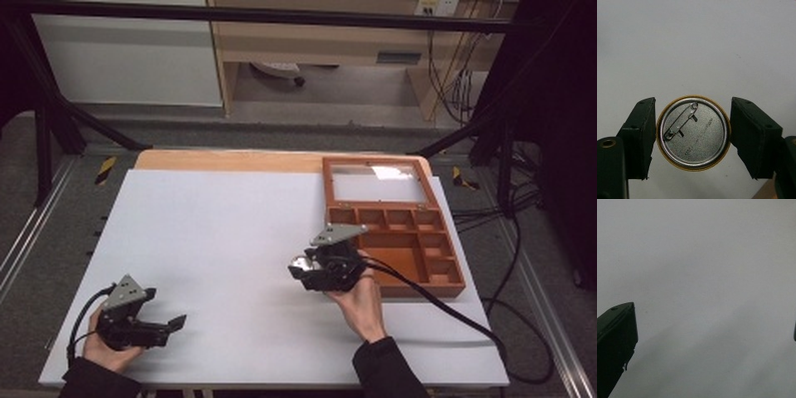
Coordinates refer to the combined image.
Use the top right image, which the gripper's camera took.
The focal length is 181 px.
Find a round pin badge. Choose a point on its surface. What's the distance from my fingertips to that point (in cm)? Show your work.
Where the fingertips would meet: at (692, 109), depth ~ 11.2 cm
Round pin badge: at (693, 133), depth ~ 8.7 cm
Forward = object depth - fingertip depth = 8.7 - 11.2 = -2.5 cm
Right of the fingertips ~ -0.1 cm
Down from the fingertips ~ 1.0 cm
Distance = sqrt(forward**2 + right**2 + down**2) = sqrt((-2.5)**2 + (-0.1)**2 + 1.0**2) = 2.7 cm
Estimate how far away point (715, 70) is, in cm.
24.3
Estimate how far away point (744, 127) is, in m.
0.08
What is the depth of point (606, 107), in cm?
22.2
